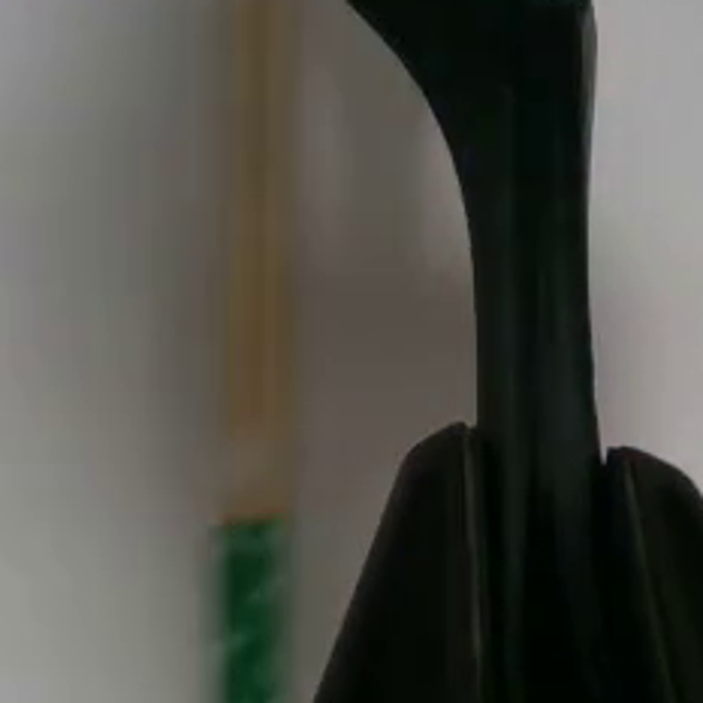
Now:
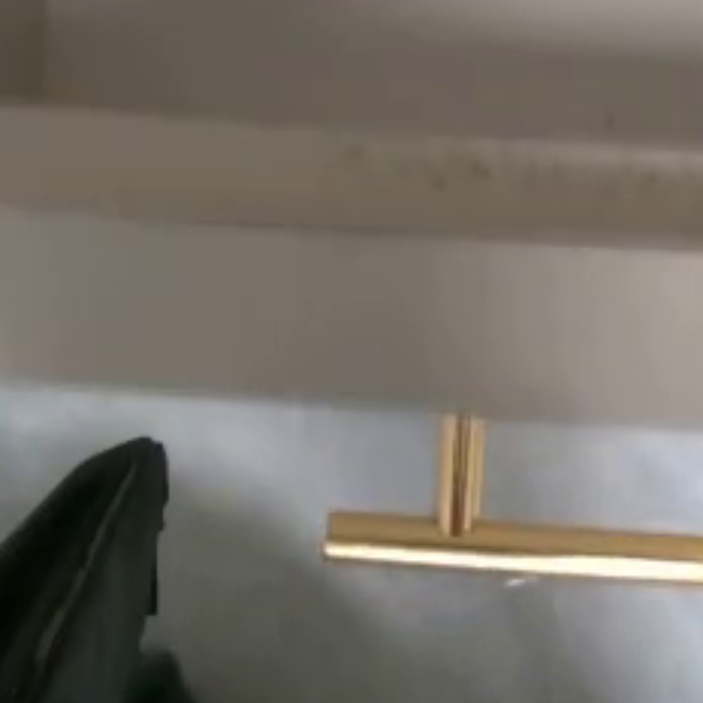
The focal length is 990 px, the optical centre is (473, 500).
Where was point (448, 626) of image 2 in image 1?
out of view
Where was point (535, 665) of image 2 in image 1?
out of view
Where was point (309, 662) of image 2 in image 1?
out of view
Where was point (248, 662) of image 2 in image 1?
out of view
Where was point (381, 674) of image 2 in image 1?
out of view
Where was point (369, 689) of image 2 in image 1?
out of view
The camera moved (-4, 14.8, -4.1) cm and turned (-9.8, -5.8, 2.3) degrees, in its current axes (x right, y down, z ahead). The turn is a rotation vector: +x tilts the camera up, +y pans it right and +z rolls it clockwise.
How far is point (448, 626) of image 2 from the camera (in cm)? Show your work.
In image 1: out of view, so can't triangulate
Depth by eye ≈ 63.9 cm
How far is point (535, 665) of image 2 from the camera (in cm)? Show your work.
In image 1: out of view, so can't triangulate
Depth by eye ≈ 63.9 cm
